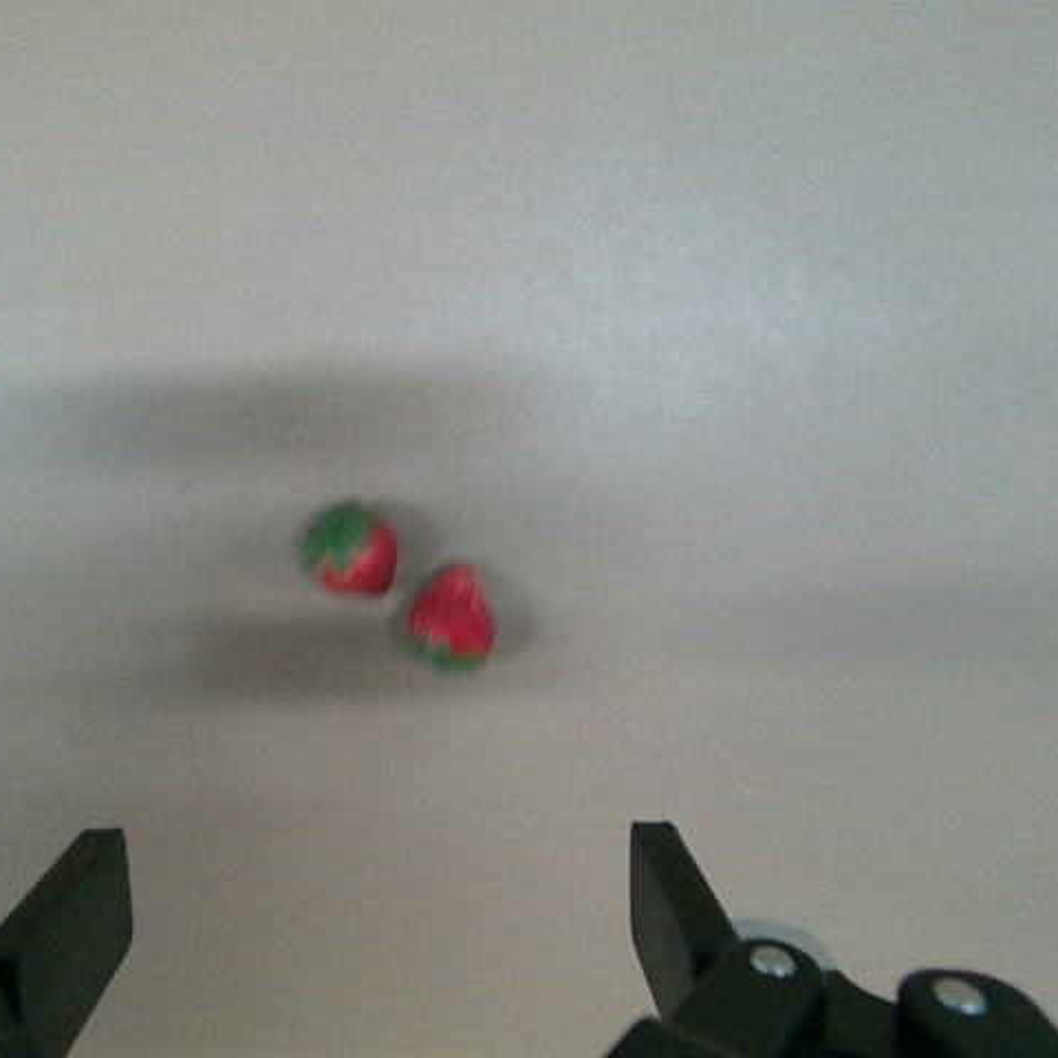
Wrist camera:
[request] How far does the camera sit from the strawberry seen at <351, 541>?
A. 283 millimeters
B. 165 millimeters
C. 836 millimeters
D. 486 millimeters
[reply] A. 283 millimeters
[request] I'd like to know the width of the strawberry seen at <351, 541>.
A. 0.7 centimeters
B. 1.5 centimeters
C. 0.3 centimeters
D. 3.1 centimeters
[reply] D. 3.1 centimeters
